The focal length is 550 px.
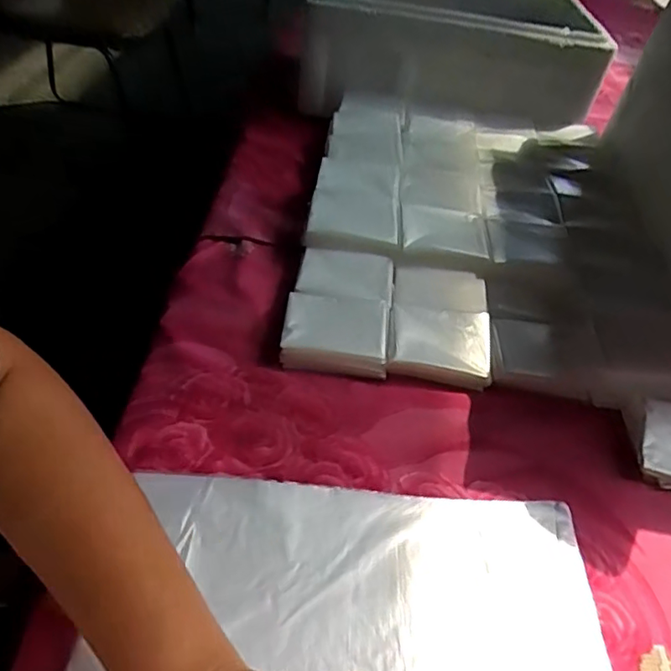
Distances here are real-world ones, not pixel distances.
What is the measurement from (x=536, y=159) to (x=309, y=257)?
33.9 cm

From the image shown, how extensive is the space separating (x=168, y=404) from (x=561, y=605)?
0.31 metres

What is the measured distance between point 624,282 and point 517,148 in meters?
0.26

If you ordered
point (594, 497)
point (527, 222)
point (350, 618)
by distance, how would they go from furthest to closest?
point (527, 222) > point (594, 497) > point (350, 618)

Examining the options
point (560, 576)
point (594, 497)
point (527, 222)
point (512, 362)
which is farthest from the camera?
point (527, 222)

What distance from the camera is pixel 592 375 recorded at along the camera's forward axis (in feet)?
1.53

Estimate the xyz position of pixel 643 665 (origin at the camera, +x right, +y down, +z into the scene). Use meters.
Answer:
(0.188, 0.201, 0.336)

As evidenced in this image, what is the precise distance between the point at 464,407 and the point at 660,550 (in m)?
0.17

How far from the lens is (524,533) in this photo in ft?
1.27

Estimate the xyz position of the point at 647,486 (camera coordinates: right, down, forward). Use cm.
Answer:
(24.0, 11.6, 42.4)

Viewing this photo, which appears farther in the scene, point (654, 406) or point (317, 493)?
point (654, 406)

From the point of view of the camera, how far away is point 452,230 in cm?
54.4

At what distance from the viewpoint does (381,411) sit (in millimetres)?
434

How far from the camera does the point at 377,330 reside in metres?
0.47

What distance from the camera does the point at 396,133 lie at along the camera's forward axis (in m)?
0.68

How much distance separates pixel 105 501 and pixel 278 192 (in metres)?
0.45

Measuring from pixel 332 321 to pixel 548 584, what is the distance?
0.25 m

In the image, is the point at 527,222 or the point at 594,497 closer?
the point at 594,497

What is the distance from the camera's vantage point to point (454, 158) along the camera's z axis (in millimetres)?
624

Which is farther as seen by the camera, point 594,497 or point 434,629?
point 594,497

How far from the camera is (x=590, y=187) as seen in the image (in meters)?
0.63

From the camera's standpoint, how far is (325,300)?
1.610ft

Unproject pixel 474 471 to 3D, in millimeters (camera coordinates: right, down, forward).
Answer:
(104, 102, 414)
